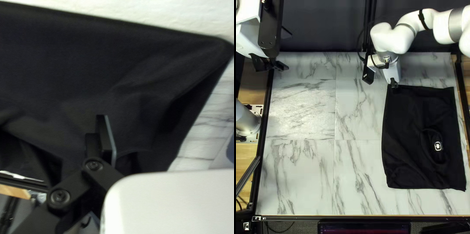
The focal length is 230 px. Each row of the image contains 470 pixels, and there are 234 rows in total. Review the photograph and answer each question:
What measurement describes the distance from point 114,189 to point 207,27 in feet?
0.466

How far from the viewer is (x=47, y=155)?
0.331 metres

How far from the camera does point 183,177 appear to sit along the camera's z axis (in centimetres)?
8.3

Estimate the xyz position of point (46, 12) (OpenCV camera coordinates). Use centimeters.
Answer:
(-5.3, -7.9, 16.6)

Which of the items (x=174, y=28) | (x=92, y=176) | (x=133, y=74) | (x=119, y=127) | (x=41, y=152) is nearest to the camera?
(x=92, y=176)

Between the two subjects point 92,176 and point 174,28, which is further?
point 174,28

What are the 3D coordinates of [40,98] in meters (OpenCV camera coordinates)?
(-0.083, -0.021, 0.238)

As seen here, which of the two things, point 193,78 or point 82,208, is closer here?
point 82,208

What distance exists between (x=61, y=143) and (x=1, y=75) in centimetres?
10.6

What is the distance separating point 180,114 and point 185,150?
0.232ft

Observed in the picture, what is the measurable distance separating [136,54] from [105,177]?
118 mm

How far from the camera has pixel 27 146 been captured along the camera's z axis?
31.1cm

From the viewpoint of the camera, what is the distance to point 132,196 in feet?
0.243

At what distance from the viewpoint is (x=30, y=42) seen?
0.615ft

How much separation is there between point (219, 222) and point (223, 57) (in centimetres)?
13.7

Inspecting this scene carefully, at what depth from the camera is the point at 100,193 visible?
0.336 feet

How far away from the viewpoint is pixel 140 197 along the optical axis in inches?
2.93

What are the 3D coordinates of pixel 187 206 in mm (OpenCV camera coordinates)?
(20, 27, 73)

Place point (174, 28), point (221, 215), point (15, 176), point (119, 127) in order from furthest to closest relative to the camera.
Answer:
point (15, 176)
point (119, 127)
point (174, 28)
point (221, 215)

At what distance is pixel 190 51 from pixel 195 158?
6.39 inches

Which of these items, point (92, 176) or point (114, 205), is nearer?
point (114, 205)

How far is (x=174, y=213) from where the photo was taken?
7.0cm

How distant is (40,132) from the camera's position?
27.2cm
